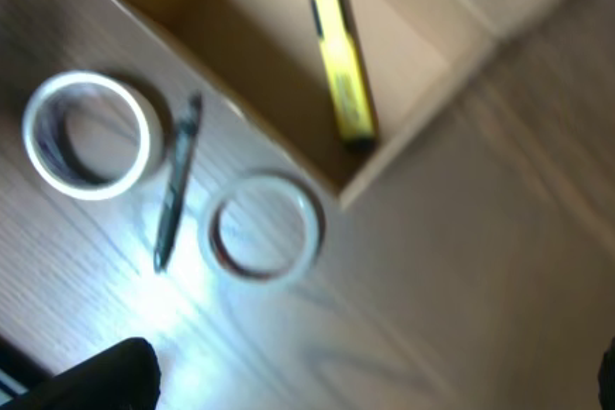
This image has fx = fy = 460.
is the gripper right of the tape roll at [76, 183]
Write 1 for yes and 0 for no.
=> 1
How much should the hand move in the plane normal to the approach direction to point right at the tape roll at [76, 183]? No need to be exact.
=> left: 23 centimetres, down: 6 centimetres
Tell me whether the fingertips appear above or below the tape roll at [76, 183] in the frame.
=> below
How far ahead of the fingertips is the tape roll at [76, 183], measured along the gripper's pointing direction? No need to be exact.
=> ~25 centimetres
